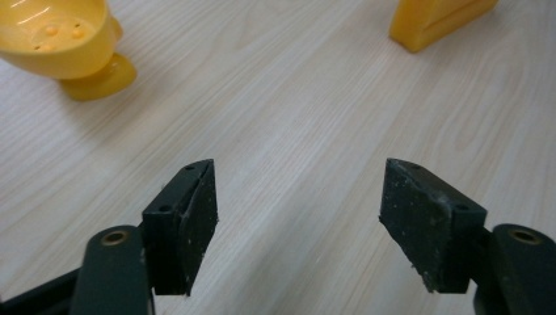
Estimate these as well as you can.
What is the true 3D distance from the spot at (462, 168) to the block seen at (436, 20)? A rough figure will do.
12 cm

How far apart, point to point, are the spot at (500, 268) and the spot at (139, 51)? A rough figure will do.
26 cm

With the spot at (287, 260) as zero, what's the depth of the block seen at (436, 20)? A rough figure will do.
7 cm

